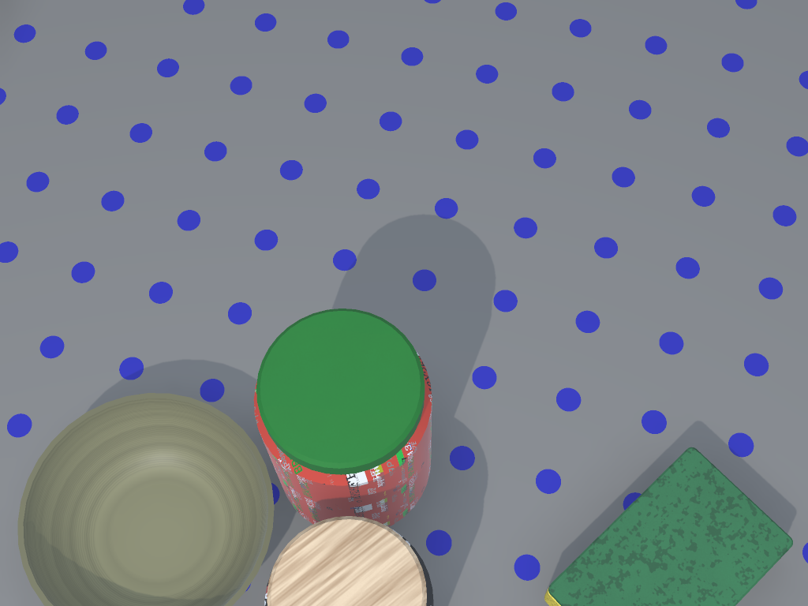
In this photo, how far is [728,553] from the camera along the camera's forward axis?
65.7 cm

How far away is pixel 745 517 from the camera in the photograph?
664mm

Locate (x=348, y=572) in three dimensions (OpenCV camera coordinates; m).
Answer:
(-0.025, 0.123, 0.576)

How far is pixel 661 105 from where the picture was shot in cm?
79.6

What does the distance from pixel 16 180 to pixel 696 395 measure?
43.0 centimetres

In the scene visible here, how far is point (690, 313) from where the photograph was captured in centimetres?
74.2

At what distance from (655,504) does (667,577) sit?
0.125 ft

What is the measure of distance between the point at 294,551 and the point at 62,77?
385 millimetres

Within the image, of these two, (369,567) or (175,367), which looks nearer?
(369,567)

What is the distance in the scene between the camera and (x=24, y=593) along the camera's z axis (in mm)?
686

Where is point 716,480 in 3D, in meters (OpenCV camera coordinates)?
(0.166, 0.094, 0.672)

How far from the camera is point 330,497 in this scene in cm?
61.2

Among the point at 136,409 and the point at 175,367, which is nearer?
the point at 136,409

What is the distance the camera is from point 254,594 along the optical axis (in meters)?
0.684

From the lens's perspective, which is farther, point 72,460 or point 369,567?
point 72,460

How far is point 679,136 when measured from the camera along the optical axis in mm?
788

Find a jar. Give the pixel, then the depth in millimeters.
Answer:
[346,417], 580 millimeters

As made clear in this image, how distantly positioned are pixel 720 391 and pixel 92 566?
0.363 meters
